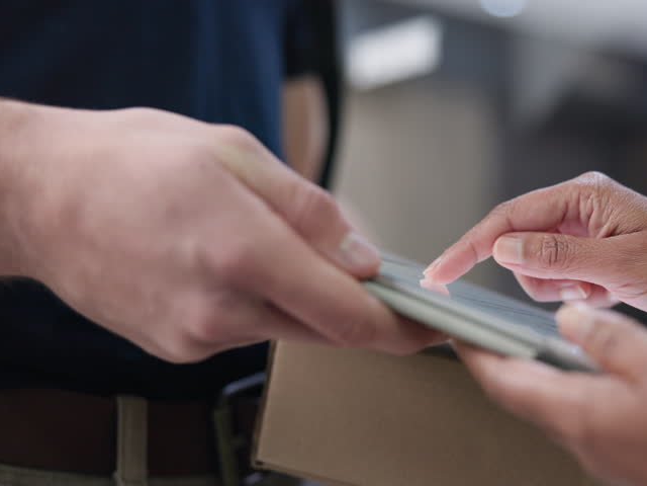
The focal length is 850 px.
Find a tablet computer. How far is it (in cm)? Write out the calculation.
Pixel: (476, 315)
Edge pixels: (365, 280), (595, 368)
Span in pixels = √((595 − 365)² + (368 − 280)²) = 246 px
True span ≈ 15.5 cm
Distance = focal length × true span / span in pixels = 850 × 15.5 / 246 = 53.6 cm
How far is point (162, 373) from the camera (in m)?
0.777
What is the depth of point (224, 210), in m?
0.502
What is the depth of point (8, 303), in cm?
73.6
